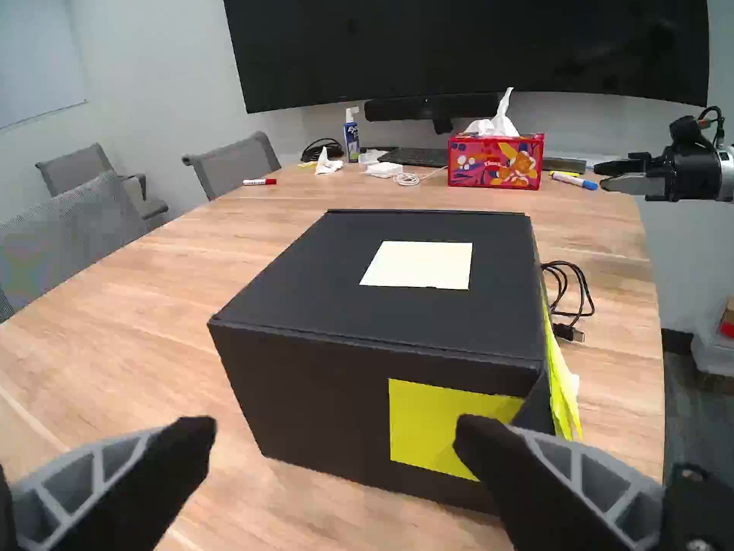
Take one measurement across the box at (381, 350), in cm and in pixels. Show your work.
True size: about 26.6 cm
Endpoints: (380, 488), (383, 210)
Size in pixels = sqrt((383 - 380)^2 + (488 - 210)^2) = 278 px
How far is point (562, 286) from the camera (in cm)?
50.8
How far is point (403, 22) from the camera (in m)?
1.09
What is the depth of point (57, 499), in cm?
6.2
